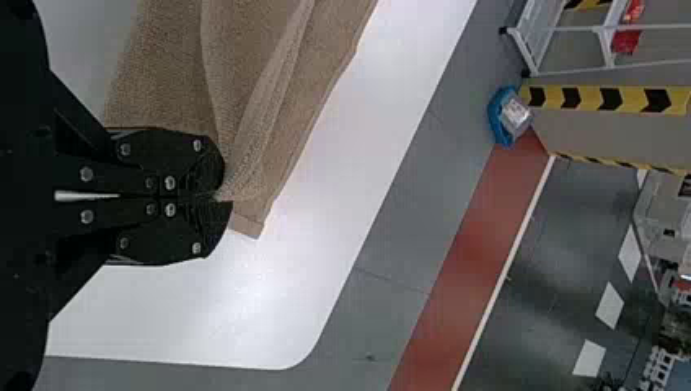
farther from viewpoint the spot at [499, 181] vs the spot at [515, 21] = spot at [499, 181]
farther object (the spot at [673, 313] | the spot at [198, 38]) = spot at [673, 313]
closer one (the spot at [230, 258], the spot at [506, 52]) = spot at [230, 258]
